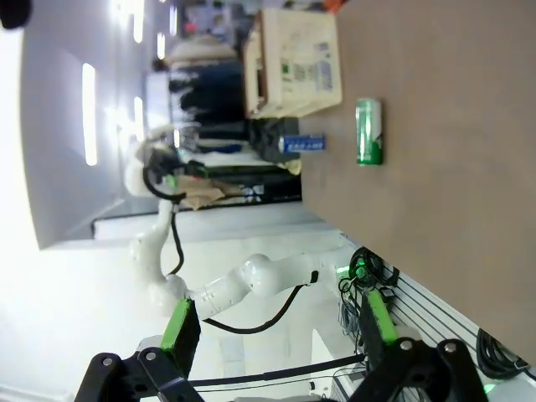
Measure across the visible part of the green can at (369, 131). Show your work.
Real size ≈ 4.9 cm
Endpoints: (356, 132), (381, 131)
Size in the image = √((381 − 356)² + (132 − 131)²) = 25 px
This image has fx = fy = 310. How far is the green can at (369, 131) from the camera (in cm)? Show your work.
Depth = focal length × real size / size in the image = 310 × 4.9 / 25 = 60.8 cm
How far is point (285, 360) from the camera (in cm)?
180.6
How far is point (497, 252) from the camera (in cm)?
31.7
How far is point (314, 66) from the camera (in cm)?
68.5
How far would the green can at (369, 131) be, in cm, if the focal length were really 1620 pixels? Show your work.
Depth = focal length × real size / size in the image = 1620 × 4.9 / 25 = 317.5 cm
